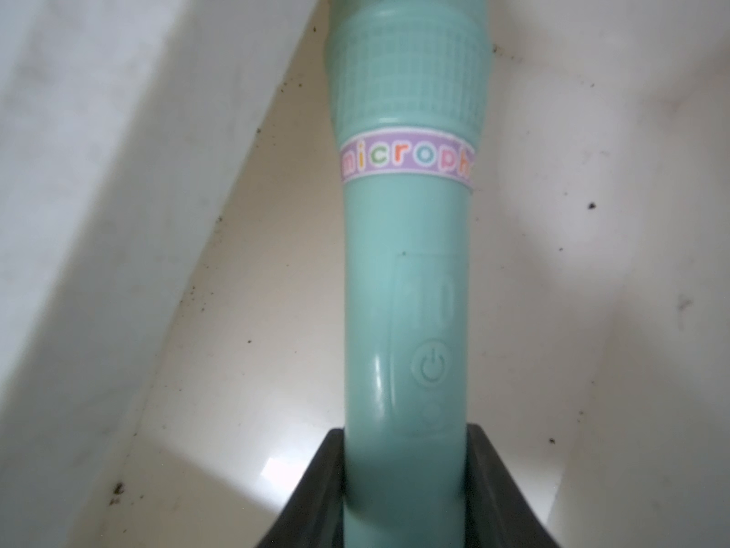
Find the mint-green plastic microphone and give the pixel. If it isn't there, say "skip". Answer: <406, 285>
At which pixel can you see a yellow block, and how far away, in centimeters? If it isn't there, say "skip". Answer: skip
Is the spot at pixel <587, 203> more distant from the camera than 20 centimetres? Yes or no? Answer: no
